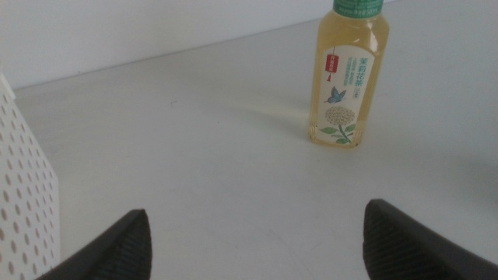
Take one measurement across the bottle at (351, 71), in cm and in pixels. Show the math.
Actual size: about 5.6 cm
Endpoints: (315, 66), (378, 76)
Size in pixels = sqrt((378 - 315)^2 + (76 - 66)^2) = 64 px
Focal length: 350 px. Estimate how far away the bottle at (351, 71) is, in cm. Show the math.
Depth = focal length * actual size / size in pixels = 350 * 5.6 / 64 = 30.6 cm
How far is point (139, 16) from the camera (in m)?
0.50
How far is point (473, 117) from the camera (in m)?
0.40
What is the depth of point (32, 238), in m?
0.26
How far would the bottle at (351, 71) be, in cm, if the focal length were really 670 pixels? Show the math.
Depth = focal length * actual size / size in pixels = 670 * 5.6 / 64 = 58.6 cm
